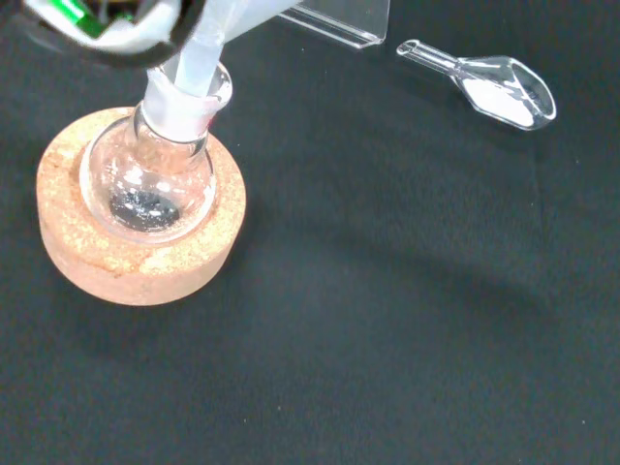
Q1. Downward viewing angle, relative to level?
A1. ~55°

